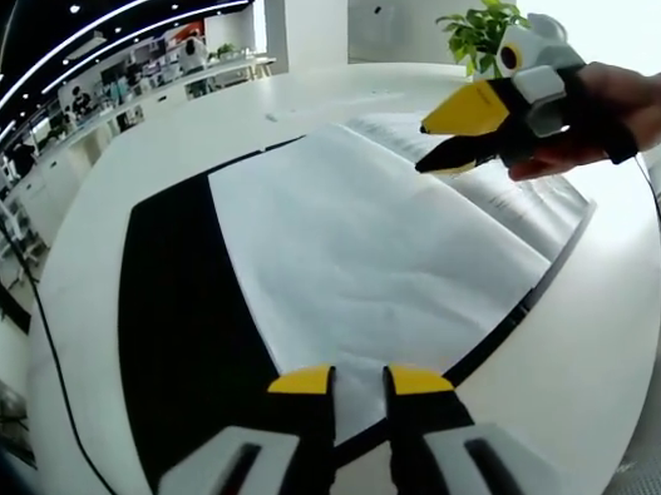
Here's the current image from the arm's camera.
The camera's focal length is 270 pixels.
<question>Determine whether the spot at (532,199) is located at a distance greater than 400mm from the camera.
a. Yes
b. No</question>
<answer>b. No</answer>
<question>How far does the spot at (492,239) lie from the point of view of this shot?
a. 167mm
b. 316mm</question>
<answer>a. 167mm</answer>
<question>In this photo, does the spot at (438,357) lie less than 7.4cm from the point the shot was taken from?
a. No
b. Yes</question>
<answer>a. No</answer>
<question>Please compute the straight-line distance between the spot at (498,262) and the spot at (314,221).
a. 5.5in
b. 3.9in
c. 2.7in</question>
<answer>a. 5.5in</answer>
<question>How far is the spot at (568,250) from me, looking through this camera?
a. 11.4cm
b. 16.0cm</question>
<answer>b. 16.0cm</answer>
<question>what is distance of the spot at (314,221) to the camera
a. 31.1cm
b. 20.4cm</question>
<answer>b. 20.4cm</answer>
